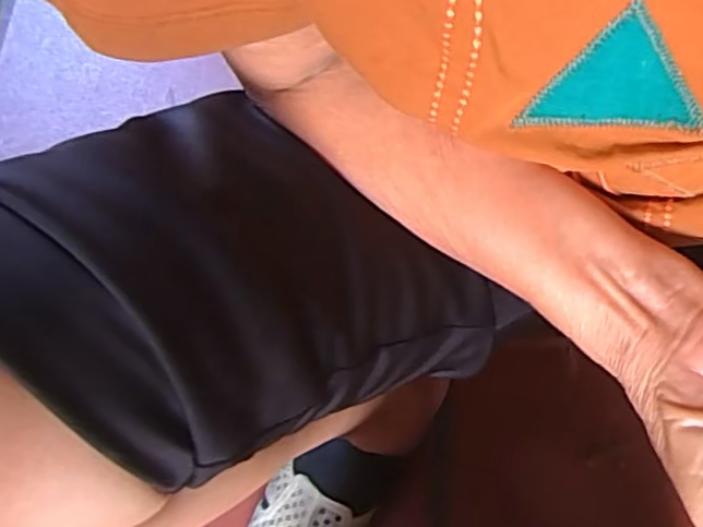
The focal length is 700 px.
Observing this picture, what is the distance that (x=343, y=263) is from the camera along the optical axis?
0.289m

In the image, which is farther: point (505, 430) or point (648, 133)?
point (505, 430)

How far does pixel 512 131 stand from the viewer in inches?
10.47

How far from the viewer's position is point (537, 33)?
0.785 ft

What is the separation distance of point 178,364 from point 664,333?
18.9 centimetres

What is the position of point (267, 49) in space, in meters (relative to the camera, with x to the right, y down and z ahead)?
(-0.031, -0.084, 0.288)

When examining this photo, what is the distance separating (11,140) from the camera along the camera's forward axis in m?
0.802

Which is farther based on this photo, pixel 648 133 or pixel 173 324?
pixel 648 133

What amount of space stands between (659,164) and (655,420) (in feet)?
0.337

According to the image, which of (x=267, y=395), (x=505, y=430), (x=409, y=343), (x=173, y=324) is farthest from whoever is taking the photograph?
(x=505, y=430)

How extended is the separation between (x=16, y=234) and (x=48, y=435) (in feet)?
0.194

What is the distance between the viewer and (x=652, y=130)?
26.0 cm

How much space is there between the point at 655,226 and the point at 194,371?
21.0cm

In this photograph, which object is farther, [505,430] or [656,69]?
[505,430]

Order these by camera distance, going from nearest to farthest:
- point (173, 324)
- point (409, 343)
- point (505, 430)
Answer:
1. point (173, 324)
2. point (409, 343)
3. point (505, 430)

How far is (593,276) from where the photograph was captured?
28.9 centimetres

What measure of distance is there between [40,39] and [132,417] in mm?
753

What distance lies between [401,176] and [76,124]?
58.5cm

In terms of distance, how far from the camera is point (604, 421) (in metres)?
0.549

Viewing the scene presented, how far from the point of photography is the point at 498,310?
368mm

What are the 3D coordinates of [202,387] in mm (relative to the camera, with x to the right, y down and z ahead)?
(-46, 40, 224)

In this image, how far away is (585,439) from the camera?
1.802ft

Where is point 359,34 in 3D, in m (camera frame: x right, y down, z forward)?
(0.004, -0.078, 0.248)
